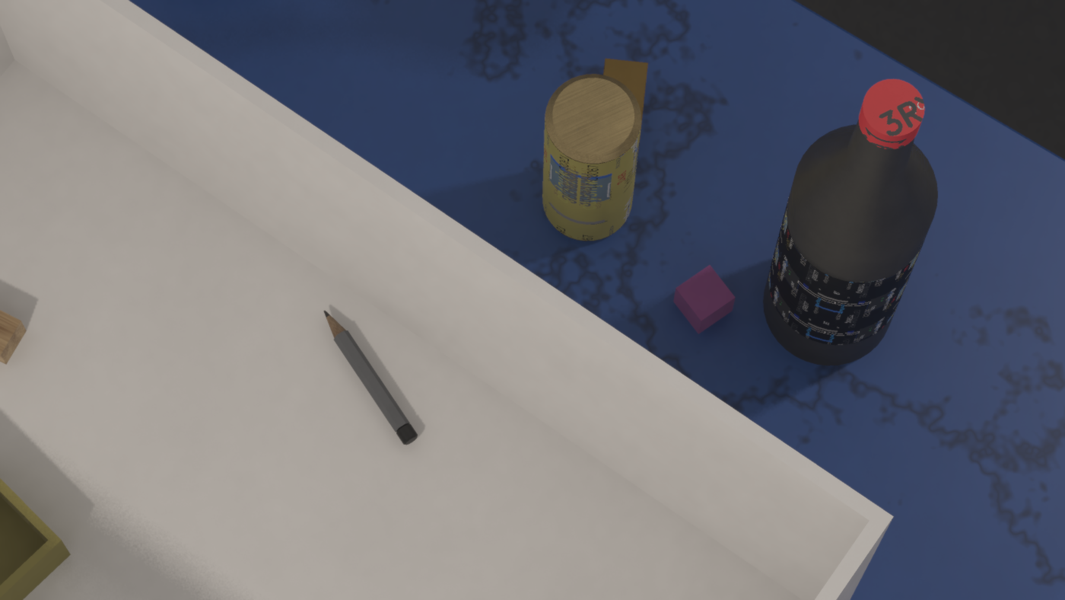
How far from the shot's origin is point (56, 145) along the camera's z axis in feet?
5.520

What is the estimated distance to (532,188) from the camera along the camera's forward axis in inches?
66.10

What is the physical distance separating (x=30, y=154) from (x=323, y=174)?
27.2cm

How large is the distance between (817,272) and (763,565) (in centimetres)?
18.3

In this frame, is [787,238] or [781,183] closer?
[787,238]

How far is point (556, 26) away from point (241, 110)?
0.292m

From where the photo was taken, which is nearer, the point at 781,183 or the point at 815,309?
the point at 815,309

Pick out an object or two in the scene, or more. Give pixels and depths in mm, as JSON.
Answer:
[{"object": "pencil", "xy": [372, 381], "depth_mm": 1627}, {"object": "can", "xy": [590, 156], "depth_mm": 1543}]

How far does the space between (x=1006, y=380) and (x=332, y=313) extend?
394 mm

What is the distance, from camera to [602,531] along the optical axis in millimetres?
1610

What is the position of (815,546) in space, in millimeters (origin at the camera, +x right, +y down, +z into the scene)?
(149, 130, 1489)

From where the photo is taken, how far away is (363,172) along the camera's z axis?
144.6 centimetres

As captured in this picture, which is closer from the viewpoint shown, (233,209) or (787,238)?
(787,238)

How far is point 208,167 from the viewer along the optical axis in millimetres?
1623

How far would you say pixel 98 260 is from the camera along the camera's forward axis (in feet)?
5.444

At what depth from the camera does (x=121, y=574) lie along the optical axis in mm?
1600

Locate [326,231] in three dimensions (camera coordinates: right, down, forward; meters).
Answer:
(-0.115, -0.038, 1.579)

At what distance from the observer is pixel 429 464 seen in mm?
1622
